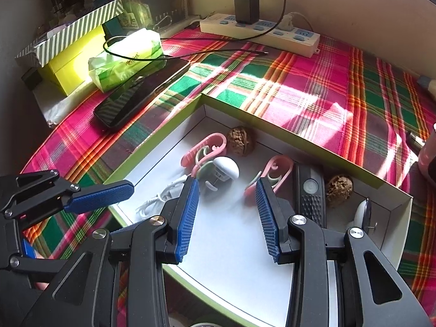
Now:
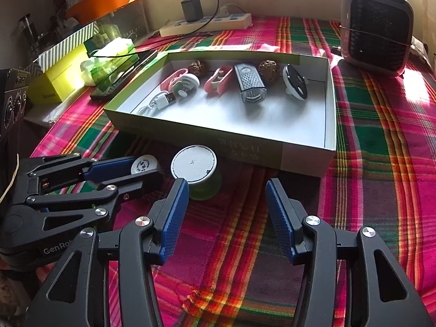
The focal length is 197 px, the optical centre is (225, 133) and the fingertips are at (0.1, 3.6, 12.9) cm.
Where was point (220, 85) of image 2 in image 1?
[270, 195]
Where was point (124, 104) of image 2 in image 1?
[127, 174]
